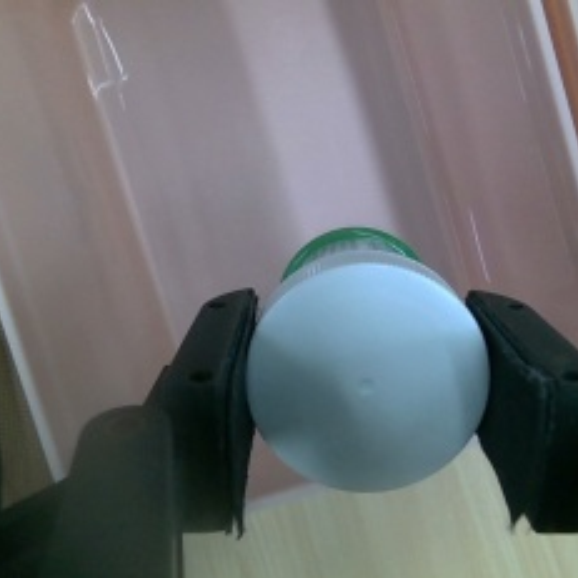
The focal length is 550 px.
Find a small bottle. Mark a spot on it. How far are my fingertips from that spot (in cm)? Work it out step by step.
Where the fingertips would meet: pixel (354, 331), depth ≈ 11.2 cm
Small bottle: pixel (369, 361), depth ≈ 8.5 cm
Forward = object depth − fingertip depth = 8.5 − 11.2 = -2.7 cm
Right of the fingertips ≈ 0.0 cm
Down from the fingertips ≈ 0.3 cm
Distance = √(forward² + right² + down²) = √((-2.7)² + 0.0² + 0.3²) = 2.7 cm
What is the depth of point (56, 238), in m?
0.18
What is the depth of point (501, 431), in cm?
8.5
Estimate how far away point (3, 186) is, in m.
0.16
